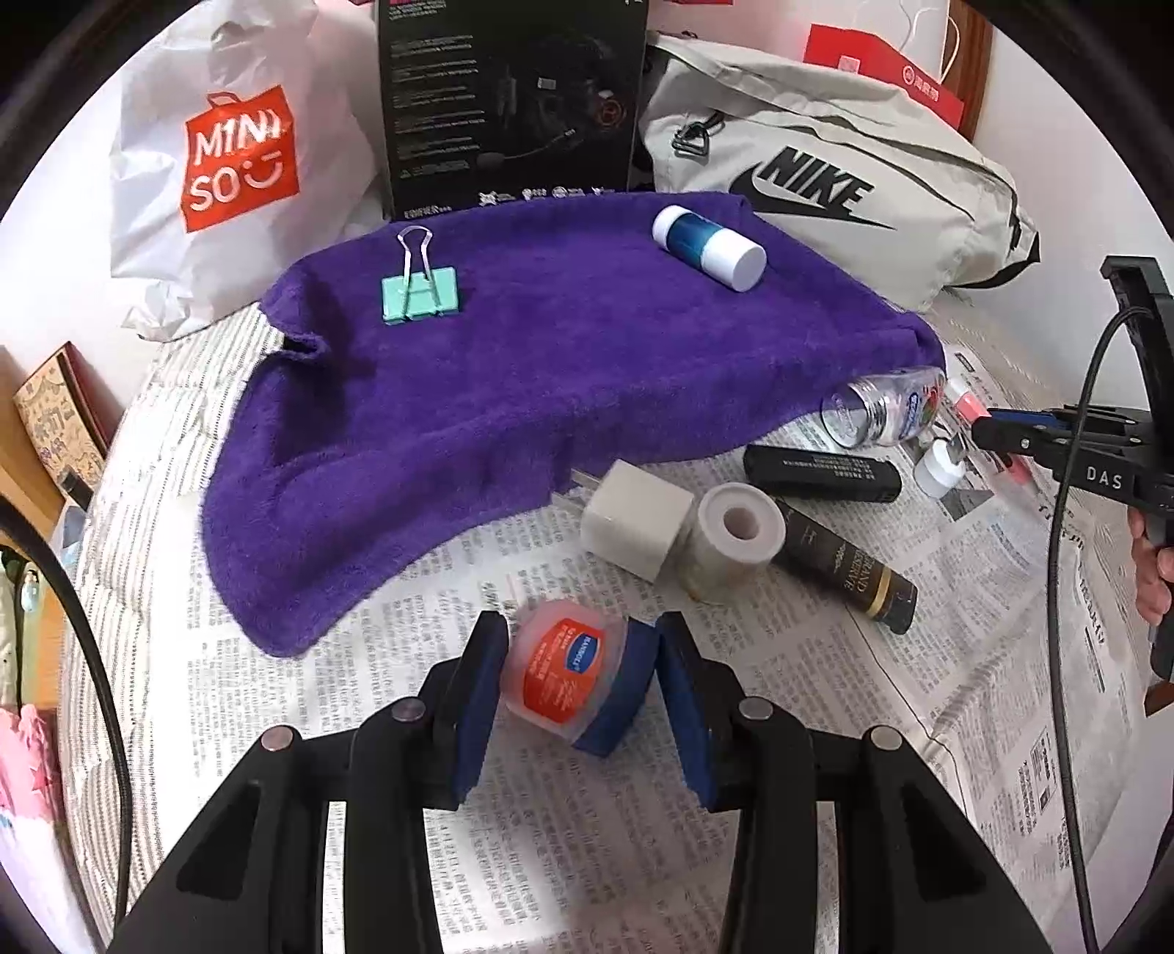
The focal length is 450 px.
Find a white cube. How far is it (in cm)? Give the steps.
Location: (635, 518)
Endpoints: (611, 564), (654, 475)
Span in the image = √((654 - 611)² + (564 - 475)²) = 99 px
Real span ≈ 3.2 cm
Distance = focal length · real span / span in the image = 450 · 3.2 / 99 = 14.5 cm
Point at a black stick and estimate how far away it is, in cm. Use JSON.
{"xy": [822, 474], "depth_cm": 16.5}
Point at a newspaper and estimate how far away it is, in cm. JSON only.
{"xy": [954, 588], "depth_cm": 14.8}
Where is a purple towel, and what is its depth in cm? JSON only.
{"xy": [551, 368], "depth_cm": 20.1}
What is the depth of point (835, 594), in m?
0.147
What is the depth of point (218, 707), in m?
0.109
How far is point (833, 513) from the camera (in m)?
0.169
